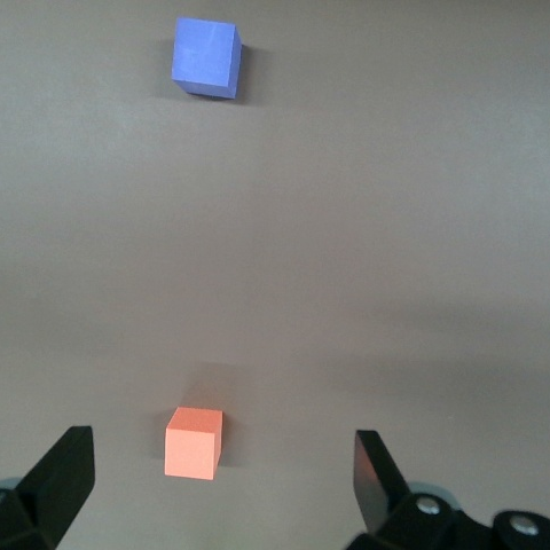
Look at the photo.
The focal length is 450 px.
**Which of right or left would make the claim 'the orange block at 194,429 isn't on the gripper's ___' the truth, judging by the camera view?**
Right

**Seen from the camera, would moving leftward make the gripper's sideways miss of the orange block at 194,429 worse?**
No

